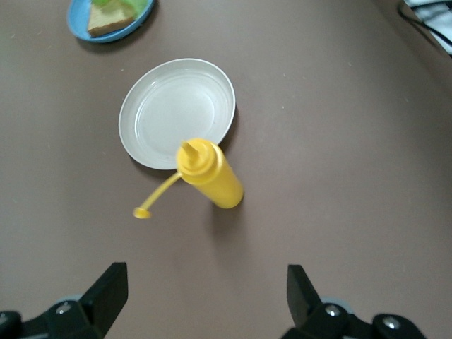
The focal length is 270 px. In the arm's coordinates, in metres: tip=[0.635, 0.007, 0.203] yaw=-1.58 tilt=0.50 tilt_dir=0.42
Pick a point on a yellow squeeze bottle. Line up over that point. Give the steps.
Yellow squeeze bottle: at (203, 166)
Going straight down, the gripper lands at: (254, 267)
Gap right in the picture ~ -0.025 m
Gap up in the picture ~ 0.091 m
Picture right, in the arm's axes = (cos(yaw), sin(yaw)) = (cos(-1.58), sin(-1.58)) = (-0.009, -1.000)
Picture up, in the arm's axes = (-sin(yaw), cos(yaw)) = (1.000, -0.009)
Move = gap right * picture right + gap up * picture up = -0.025 * (-0.009, -1.000) + 0.091 * (1.000, -0.009) = (0.091, 0.024) m
Target = tip + move = (0.635, 0.007) + (0.091, 0.024) = (0.726, 0.031) m
Length of the move = sqrt(0.091**2 + 0.024**2) = 0.094 m
Already lined up (within 0.02 m)? 0.094 >= 0.02, so no
